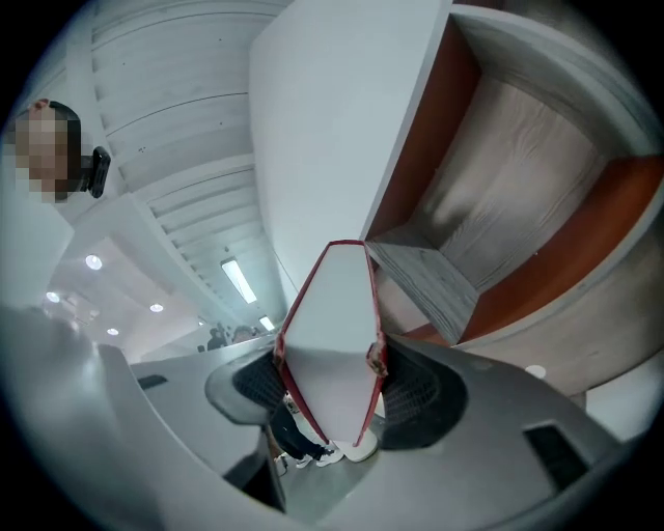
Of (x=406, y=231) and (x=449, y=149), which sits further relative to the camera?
(x=406, y=231)

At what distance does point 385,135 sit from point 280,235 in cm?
124.3

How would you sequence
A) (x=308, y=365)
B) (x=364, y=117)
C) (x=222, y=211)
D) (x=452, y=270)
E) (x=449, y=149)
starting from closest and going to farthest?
(x=308, y=365), (x=449, y=149), (x=452, y=270), (x=364, y=117), (x=222, y=211)

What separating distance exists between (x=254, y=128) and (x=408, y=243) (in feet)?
4.762

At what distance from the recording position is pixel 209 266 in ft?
6.618

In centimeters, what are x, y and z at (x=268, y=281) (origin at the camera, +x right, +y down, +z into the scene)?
(-143.5, 43.1, 326.1)

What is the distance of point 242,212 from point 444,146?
6.946 ft

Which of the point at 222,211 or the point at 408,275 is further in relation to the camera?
the point at 222,211

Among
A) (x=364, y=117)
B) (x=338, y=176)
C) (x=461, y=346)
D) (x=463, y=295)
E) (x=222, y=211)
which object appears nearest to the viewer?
(x=461, y=346)

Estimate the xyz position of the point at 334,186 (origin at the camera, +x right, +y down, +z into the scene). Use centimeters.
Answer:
(0.3, -25.2, 49.0)

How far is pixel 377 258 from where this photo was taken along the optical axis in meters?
0.243

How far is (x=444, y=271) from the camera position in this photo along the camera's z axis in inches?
9.62

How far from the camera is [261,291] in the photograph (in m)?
3.428

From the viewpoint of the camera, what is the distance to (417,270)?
23.5 centimetres

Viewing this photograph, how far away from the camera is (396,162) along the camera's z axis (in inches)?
6.11

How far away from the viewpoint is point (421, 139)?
143 mm

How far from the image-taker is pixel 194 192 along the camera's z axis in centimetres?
122.1

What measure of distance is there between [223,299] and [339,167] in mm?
3426

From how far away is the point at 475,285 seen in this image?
23.2cm

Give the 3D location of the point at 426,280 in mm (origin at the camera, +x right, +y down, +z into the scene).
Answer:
(147, 29, 225)

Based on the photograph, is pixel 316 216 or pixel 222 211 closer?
pixel 316 216

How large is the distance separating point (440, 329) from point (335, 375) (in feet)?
0.606

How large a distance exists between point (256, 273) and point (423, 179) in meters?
3.088
